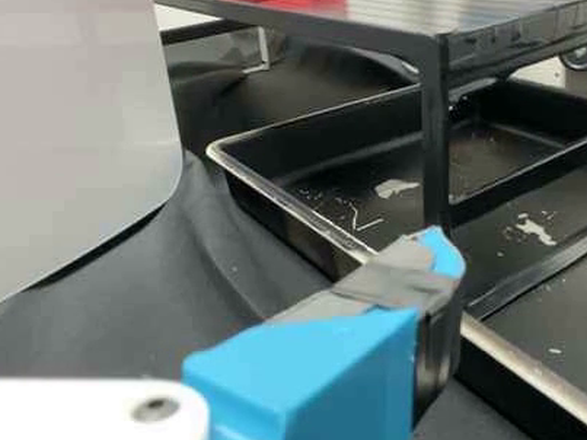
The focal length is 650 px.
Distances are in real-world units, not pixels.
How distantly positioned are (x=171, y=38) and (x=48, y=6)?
0.457 metres

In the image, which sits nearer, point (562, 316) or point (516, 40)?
point (516, 40)

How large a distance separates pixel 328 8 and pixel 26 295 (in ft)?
0.782

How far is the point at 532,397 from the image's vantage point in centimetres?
24.1

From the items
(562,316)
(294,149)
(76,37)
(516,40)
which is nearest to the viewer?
(516,40)

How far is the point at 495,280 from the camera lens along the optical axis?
36.6cm

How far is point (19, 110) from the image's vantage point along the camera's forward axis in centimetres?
37.5

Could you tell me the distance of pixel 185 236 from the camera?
425 millimetres

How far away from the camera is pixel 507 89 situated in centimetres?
55.5

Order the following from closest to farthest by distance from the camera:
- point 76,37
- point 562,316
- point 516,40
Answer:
point 516,40 → point 562,316 → point 76,37

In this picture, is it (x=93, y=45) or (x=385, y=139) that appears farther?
(x=385, y=139)

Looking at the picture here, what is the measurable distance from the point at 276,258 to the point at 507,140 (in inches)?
9.85

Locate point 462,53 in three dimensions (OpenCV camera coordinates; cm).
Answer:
(6.9, -6.9, 25.9)

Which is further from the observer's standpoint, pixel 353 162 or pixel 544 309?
pixel 353 162

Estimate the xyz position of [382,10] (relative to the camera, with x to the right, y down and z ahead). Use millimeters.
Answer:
(44, -104, 314)

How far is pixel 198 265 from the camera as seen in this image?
1.298ft

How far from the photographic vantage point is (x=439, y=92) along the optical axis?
26.1 cm

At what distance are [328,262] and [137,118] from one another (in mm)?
167

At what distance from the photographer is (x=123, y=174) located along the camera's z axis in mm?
441

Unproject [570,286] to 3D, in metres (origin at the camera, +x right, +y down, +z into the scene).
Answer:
(0.153, 0.037, 0.352)

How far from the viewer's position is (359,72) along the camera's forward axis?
75.3cm

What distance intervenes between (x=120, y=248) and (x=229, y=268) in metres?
0.096

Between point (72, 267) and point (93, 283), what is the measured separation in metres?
0.029
